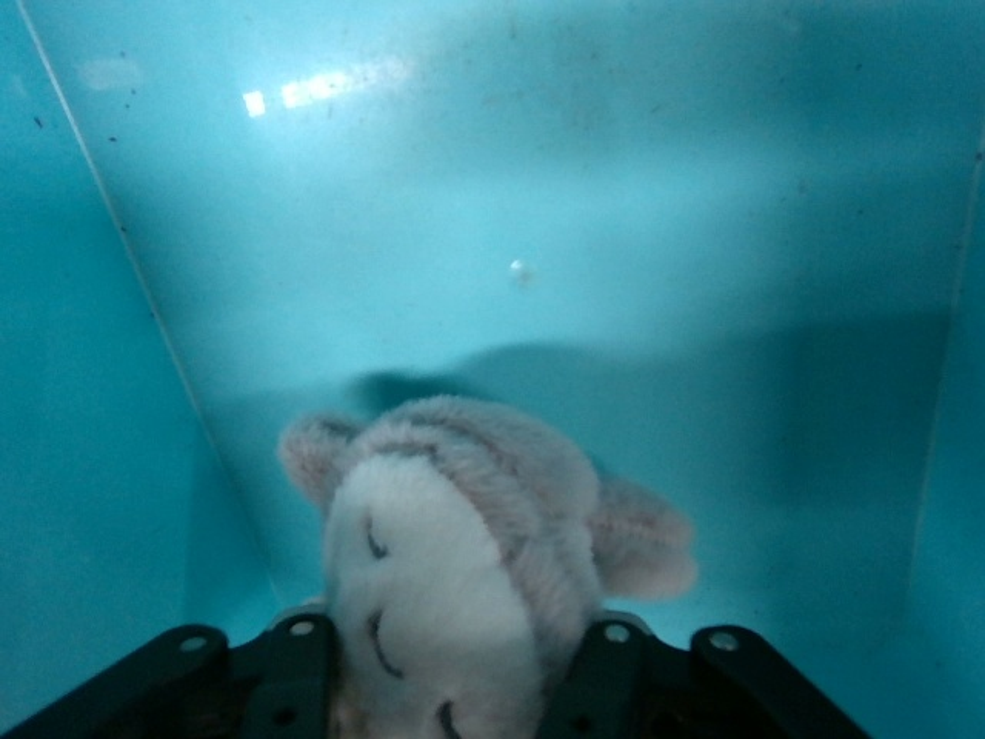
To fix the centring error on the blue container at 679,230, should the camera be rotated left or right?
right

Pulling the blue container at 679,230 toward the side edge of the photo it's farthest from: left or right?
left

